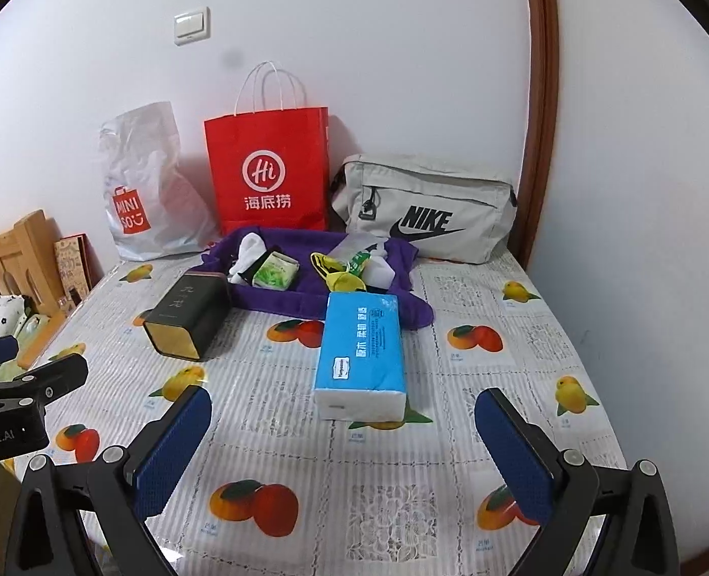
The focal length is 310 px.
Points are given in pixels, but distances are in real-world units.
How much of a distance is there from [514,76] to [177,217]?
816 mm

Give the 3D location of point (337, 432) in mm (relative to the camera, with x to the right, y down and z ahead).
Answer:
(-17, 146, 293)

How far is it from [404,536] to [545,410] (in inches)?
8.80

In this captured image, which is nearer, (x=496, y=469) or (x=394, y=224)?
(x=496, y=469)

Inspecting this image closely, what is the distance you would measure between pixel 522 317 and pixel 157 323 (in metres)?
0.535

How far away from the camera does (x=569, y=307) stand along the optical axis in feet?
1.884

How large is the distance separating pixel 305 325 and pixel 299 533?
0.278 meters

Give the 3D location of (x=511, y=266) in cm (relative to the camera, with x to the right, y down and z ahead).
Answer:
(32.7, -4.6, 59.1)

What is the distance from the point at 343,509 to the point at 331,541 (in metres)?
0.034

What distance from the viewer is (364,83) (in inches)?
22.37

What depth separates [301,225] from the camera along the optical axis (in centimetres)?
61.9

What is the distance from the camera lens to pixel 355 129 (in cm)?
62.6

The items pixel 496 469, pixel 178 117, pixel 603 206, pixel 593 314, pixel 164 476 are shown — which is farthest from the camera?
pixel 178 117

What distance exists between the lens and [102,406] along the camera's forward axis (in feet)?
0.917

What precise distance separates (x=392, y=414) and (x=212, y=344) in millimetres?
258

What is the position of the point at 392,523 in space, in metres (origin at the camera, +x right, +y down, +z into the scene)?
(0.035, 0.202, 0.212)

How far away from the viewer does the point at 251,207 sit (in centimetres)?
59.6

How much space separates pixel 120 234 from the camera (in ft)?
1.729

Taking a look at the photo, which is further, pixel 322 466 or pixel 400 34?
pixel 400 34

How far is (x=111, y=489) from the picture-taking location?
0.046 meters

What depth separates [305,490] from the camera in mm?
239

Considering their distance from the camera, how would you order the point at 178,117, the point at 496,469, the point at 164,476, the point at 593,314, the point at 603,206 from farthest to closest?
the point at 178,117
the point at 593,314
the point at 603,206
the point at 496,469
the point at 164,476

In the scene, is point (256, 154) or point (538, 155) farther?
point (538, 155)
